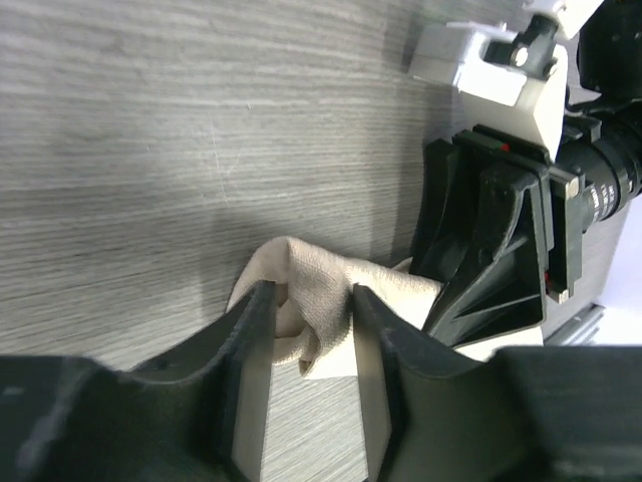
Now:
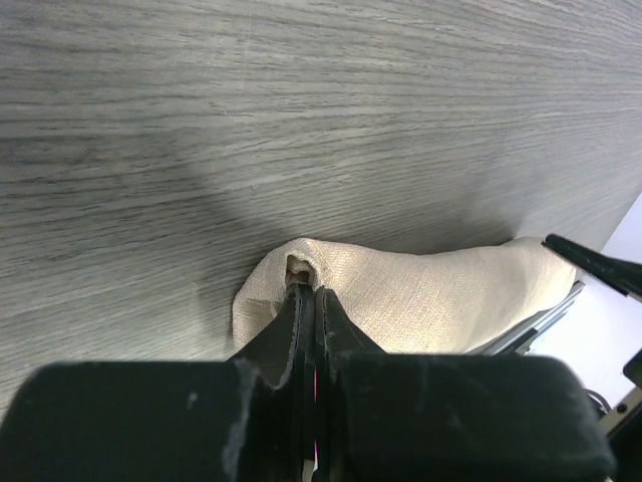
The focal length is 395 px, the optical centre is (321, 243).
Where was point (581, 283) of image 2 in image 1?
[600, 306]
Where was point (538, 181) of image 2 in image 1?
hidden
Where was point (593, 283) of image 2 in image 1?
[613, 305]
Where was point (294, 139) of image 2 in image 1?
[280, 69]
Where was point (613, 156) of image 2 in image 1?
hidden
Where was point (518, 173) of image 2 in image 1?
hidden
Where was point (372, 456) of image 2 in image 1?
on the gripper
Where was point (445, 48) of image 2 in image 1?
[396, 12]
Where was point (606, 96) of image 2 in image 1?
hidden
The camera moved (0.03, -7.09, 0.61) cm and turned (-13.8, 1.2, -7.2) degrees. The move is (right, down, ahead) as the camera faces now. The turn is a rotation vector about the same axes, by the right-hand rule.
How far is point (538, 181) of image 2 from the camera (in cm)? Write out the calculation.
Same point in image 1: hidden, so can't triangulate
Depth by eye ≈ 28.7 cm
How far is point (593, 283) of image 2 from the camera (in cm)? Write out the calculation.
Same point in image 1: (613, 305)
Lens distortion: small
With the camera's turn undone = (613, 305) rotated by (13.8, -1.2, 7.2) degrees = (591, 244)
Shift in y = 244 − 283 = -39 px
Pixels from centre = 244 − 243 = 1 px
Depth = (focal length × move down − pixels from centre × move ahead) ÷ shift = (395 × (-7.09) − 1 × 0.61) ÷ (-39) = (-2800.55 − 0.61) ÷ (-39) = -2801.16 ÷ (-39) = 71.8 cm
